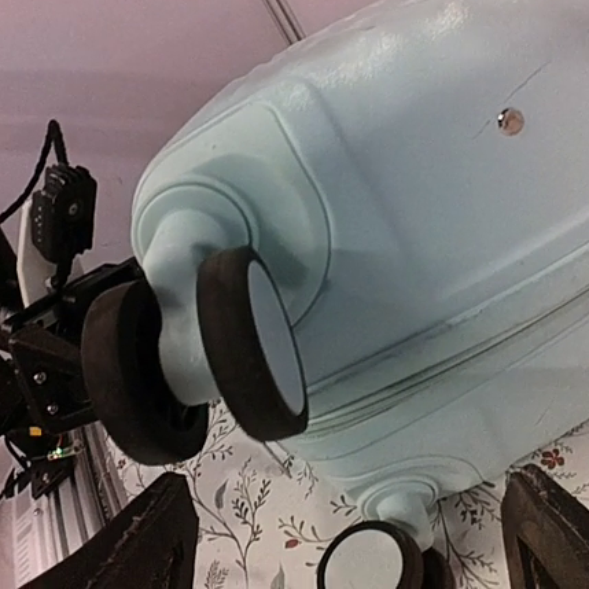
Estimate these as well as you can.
Query: Measuring the moulded wheel mount at pixel (158, 431)'s sideways offset from the gripper along the camera's left-to-right axis, is it negative or positive?
Result: negative
Query: Treating the image as a 2D array with row 0 at the bottom, is the luggage at pixel (497, 190) in a lower-numbered row than the moulded wheel mount at pixel (158, 431)?
Result: no
Query: If a tracker's offset is estimated x minus true x (rightward positive), and it put the estimate on the moulded wheel mount at pixel (158, 431) when the truth was the luggage at pixel (497, 190), is the offset positive or negative?
Result: negative
Query: If a vertical line through the gripper splits the frame and I delete the piece lacking the luggage at pixel (497, 190), is it the left or right piece that gets deleted?
Result: left
